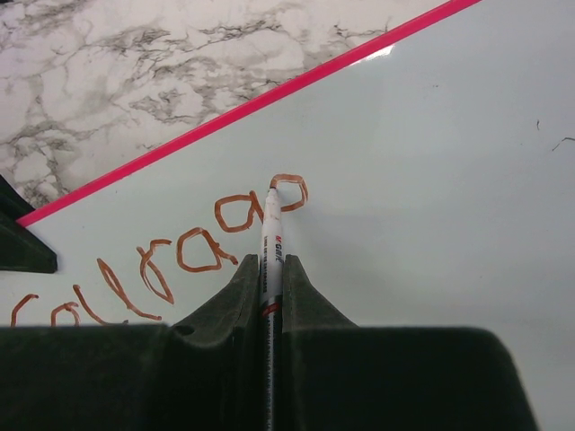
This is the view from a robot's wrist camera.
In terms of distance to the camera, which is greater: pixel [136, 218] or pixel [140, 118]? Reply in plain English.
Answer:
Pixel [140, 118], I'd say.
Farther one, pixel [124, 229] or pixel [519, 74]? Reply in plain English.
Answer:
Pixel [124, 229] is the more distant one.
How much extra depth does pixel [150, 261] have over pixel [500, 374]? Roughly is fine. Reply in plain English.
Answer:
Pixel [150, 261] is farther by 169 millimetres.
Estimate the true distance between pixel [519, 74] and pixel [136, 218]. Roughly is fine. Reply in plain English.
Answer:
roughly 198 millimetres
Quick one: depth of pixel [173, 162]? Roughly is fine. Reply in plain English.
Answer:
It's 179 millimetres away.
